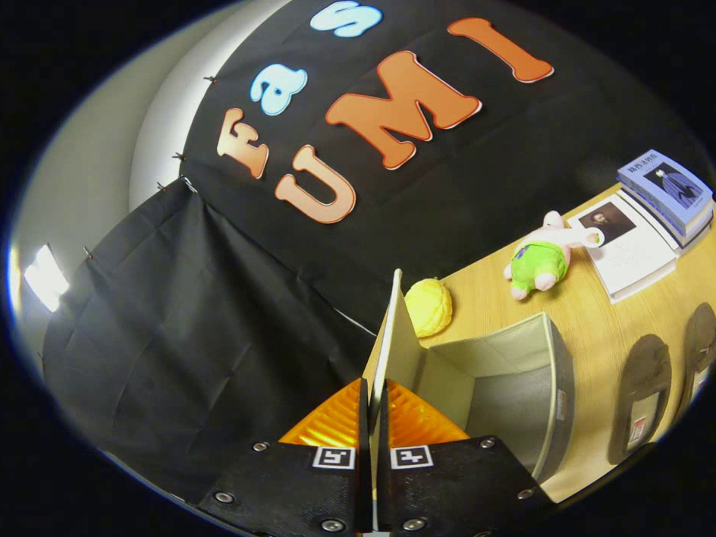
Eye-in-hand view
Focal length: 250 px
The estimated depth of pixel (535, 178) from the camera is 0.52 meters.
The depth at pixel (483, 337) is 0.28 meters.
A string stretched from pixel (535, 178) to pixel (215, 252) would measure 1.27 meters.
